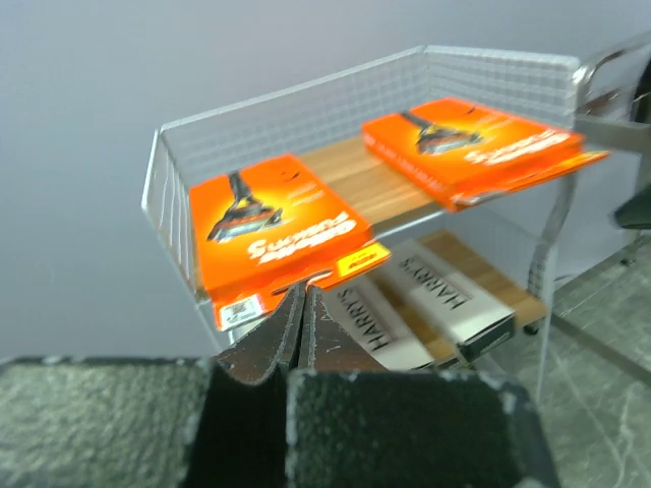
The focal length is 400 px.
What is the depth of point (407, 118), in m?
0.385
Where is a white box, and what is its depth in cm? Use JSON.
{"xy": [451, 302], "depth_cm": 38.0}
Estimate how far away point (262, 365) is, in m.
0.076
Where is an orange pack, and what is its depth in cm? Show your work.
Pixel: (275, 228)
Edge pixels: (198, 264), (345, 201)
Span in the image = √((345 - 198)² + (264 - 201)²) = 160 px
Actual span ≈ 10.1 cm
Distance from the camera = focal length × actual span / span in the image = 400 × 10.1 / 160 = 25.2 cm
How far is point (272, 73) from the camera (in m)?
0.454
